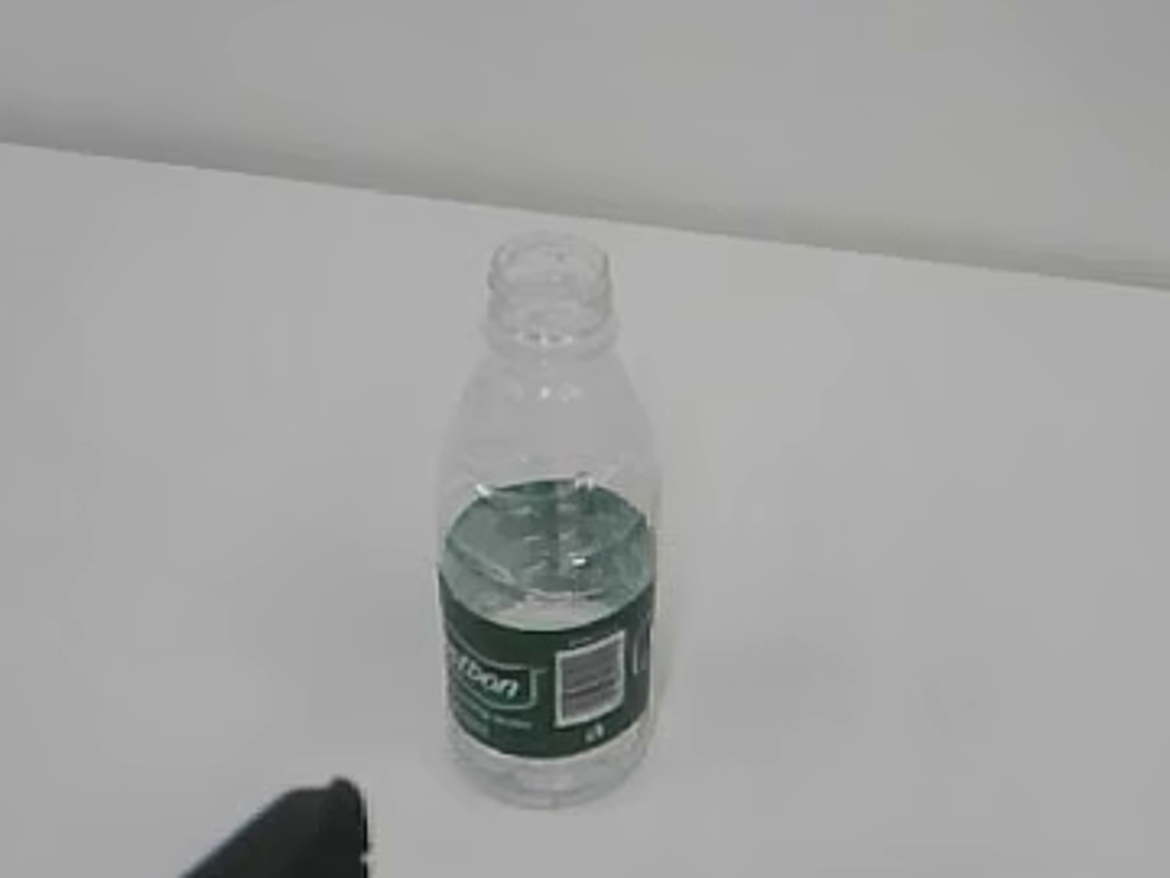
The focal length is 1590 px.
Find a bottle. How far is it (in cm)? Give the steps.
Position in the image: (547, 492)
Edge pixels: (440, 520), (654, 520)
Size in the image = 654 - 440 = 214 px
Physical size ≈ 5.6 cm
Depth = focal length * physical size / size in the image = 1590 * 5.6 / 214 = 41.6 cm
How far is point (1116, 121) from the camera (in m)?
0.698
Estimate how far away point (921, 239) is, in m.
0.748
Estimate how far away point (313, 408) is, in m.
0.603
